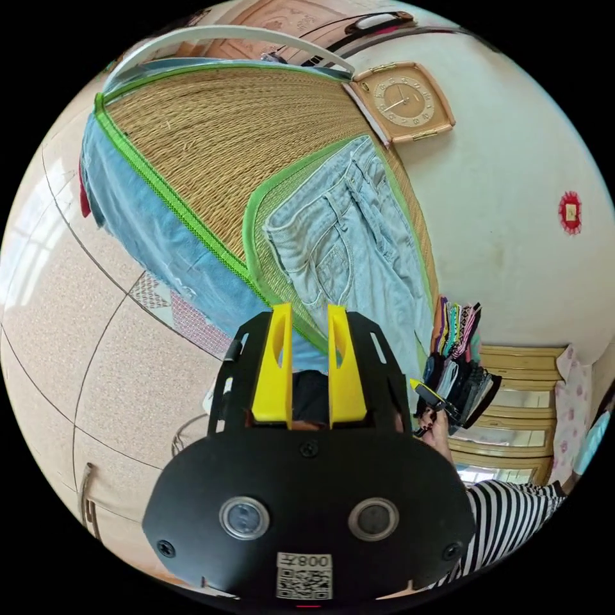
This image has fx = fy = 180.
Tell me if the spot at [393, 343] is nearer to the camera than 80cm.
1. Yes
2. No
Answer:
1. Yes
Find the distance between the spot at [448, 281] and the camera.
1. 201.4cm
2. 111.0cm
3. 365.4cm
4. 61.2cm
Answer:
2. 111.0cm
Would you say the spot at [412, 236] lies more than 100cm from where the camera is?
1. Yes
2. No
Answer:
2. No
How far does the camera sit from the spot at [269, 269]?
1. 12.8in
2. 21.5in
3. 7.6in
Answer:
3. 7.6in
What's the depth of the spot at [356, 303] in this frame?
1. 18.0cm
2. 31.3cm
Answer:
2. 31.3cm
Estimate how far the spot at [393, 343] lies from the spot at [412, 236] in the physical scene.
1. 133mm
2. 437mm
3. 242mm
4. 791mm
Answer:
2. 437mm
